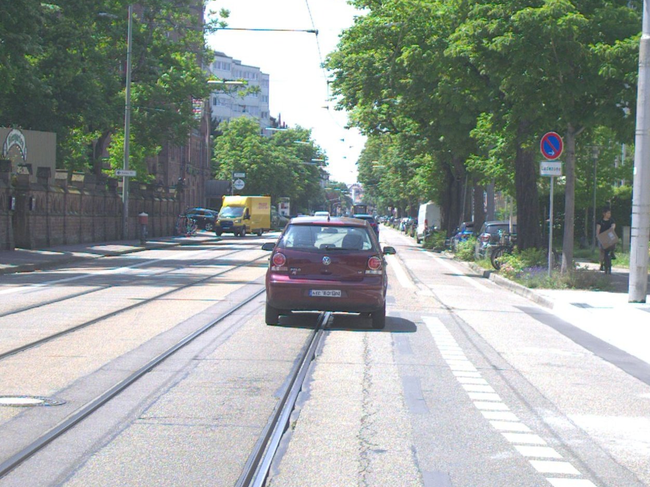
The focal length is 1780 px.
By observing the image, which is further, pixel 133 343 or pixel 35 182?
pixel 35 182

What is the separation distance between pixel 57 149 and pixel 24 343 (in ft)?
181

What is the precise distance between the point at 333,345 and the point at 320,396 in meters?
5.15

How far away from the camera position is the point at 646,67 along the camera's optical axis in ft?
126

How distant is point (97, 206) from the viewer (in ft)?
236

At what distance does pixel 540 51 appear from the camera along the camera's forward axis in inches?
1510

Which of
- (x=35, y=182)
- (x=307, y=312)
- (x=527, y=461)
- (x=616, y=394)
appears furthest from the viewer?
(x=35, y=182)

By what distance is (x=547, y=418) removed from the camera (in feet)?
45.3

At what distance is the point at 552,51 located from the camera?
130ft

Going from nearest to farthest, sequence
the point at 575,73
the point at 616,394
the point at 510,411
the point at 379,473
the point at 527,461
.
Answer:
the point at 379,473
the point at 527,461
the point at 510,411
the point at 616,394
the point at 575,73

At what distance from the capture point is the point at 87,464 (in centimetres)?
1050

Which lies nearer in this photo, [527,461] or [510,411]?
[527,461]

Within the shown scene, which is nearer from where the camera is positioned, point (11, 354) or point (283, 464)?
point (283, 464)

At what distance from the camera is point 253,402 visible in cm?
1428

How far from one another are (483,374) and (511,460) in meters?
6.09

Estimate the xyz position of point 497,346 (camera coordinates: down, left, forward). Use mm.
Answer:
(1216, -2052, 21296)

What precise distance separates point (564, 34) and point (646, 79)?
2075mm

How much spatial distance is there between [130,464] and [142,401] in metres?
3.47

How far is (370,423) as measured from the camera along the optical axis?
12.9m

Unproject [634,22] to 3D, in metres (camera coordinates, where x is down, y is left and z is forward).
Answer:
(-4.83, -6.78, 39.14)

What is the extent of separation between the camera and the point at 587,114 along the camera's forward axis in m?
39.6

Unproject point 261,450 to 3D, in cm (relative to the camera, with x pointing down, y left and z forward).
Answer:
(132, 41, 1140)

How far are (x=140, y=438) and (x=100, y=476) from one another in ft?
5.56
